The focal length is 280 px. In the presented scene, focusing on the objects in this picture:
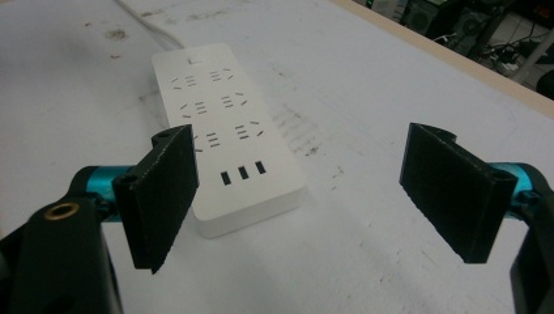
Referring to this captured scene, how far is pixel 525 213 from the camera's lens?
7.4 centimetres

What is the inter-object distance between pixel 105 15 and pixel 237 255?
418 millimetres

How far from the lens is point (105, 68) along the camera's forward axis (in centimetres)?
33.6

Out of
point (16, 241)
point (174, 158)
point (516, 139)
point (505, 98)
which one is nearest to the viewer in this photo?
point (16, 241)

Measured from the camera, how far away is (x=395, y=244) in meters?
0.22

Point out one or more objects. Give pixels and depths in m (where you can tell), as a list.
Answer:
- thin white cord (146, 25)
- power strip (225, 131): 0.243 m

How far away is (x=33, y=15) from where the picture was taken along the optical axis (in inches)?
15.88

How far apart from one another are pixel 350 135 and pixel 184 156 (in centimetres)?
21.5

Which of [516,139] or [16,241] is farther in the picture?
[516,139]

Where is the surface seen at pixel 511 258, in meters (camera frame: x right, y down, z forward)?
(0.179, 0.076, 0.213)

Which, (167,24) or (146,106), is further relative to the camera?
(167,24)

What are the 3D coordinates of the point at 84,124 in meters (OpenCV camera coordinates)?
(-0.189, -0.032, 0.278)

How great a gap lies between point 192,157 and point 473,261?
10.2 centimetres

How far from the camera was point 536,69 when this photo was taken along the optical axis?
1536mm

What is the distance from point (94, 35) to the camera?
1.247 ft

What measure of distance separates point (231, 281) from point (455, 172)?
0.16 meters

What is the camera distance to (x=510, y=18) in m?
1.86

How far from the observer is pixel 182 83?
0.28 meters
